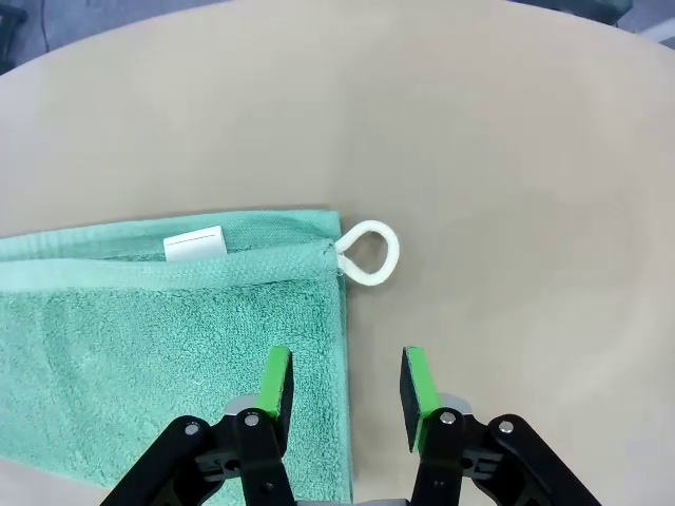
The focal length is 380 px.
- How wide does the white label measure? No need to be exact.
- 13 mm
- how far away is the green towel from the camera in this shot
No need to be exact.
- 188 mm
